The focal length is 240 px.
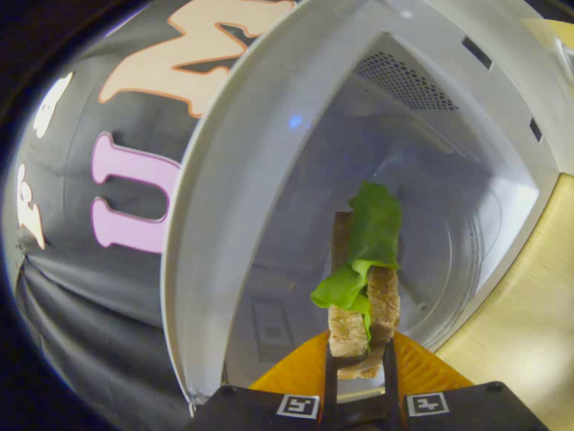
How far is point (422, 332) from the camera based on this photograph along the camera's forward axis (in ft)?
0.503

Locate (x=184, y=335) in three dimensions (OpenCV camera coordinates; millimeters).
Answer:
(-59, 66, 99)

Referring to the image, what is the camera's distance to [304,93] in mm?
67

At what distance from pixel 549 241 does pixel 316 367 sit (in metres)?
0.218

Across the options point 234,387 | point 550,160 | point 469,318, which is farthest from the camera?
point 469,318

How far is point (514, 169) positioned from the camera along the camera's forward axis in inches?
4.24

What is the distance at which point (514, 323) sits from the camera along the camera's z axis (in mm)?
109

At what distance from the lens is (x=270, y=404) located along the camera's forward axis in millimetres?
55

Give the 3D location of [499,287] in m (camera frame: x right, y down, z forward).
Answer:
(0.189, 0.074, 0.139)

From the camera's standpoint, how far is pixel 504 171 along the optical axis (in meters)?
0.123

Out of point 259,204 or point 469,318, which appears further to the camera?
point 469,318

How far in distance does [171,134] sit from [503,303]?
59.0cm

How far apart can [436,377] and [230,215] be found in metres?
0.110

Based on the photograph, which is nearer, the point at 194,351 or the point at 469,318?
the point at 194,351

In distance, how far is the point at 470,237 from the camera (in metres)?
0.148

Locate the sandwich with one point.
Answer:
[361,287]

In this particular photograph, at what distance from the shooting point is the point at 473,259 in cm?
13.8

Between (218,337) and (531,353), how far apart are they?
24.0 cm
